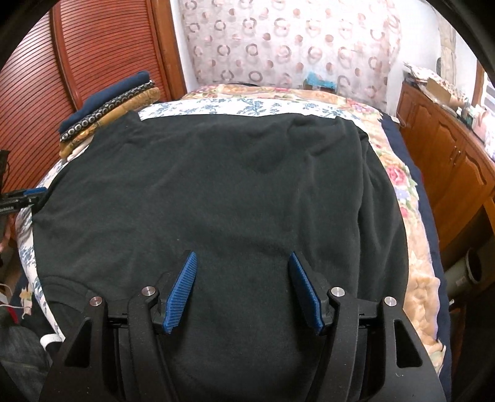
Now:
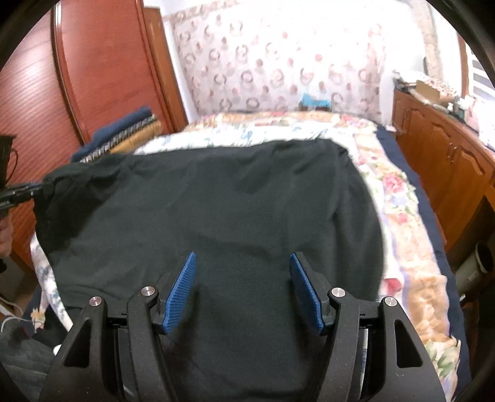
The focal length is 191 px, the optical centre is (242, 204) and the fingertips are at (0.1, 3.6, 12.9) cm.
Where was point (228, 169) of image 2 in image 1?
[235, 143]
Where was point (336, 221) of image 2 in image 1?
[359, 213]
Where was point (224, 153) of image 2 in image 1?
[231, 123]
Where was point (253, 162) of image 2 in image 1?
[265, 137]
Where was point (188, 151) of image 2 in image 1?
[187, 117]
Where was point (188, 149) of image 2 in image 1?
[187, 115]
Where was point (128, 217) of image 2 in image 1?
[117, 193]
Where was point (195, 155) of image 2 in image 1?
[196, 123]
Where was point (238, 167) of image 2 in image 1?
[247, 141]
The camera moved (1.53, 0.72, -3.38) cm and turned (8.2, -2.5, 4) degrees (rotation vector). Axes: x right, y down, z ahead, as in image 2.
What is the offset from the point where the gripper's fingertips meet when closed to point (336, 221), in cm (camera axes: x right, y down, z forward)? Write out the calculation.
Same point in image 1: (359, 213)
Lens distortion: too large to triangulate
Depth by eye ≈ 15.5 cm
Right of the camera ≈ 8.3 cm
Down from the camera ≈ 1.5 cm
From the fingertips = (right, down, depth) − fingertips = (8.3, 1.5, 15.5) − (0.1, 3.6, 12.9) = (8.2, -2.1, 2.6) cm
Is that point where the fingertips would close? no
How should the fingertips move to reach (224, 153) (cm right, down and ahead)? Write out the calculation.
Same point in image 1: (231, 123)
Lens distortion: small
With the camera's turn undone = (231, 123) rotated by (-8.2, 2.5, -4) degrees = (235, 154)
Shift in x = 235 − 224 = 11 px
Pixels from centre = 235 − 242 = -7 px
Depth = (focal length × move right − pixels from centre × move ahead) / shift = (191 × 1.53 − (-7) × (-3.38)) / 11 = (292.23 − 23.66) / 11 = 268.57 / 11 = 24.4 cm
Right of the camera ≈ -2.3 cm
Down from the camera ≈ -6.7 cm
From the fingertips = (right, down, depth) − fingertips = (-2.3, -6.7, 24.4) − (0.1, 3.6, 12.9) = (-2.4, -10.3, 11.5) cm
Is that point where the fingertips would close? no
